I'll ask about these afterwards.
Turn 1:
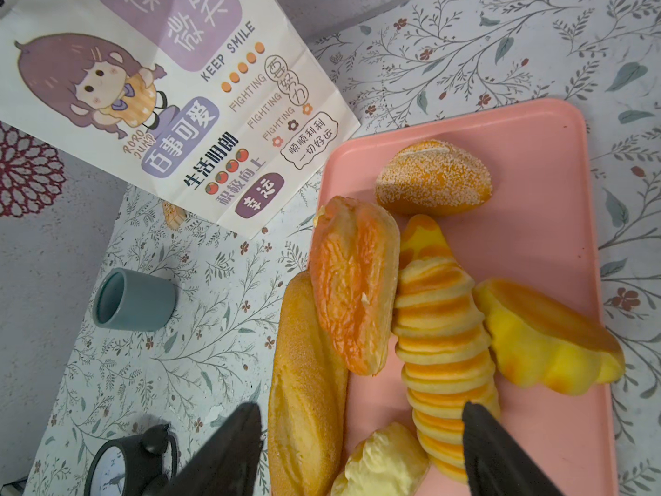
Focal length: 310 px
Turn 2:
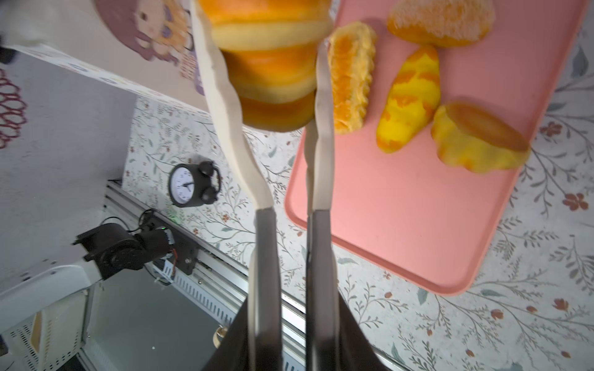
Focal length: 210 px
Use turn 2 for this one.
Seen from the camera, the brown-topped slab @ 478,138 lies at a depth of 0.20 m.
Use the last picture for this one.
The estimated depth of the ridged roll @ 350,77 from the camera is 0.27 m.
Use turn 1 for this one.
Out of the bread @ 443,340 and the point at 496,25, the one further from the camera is the point at 496,25.
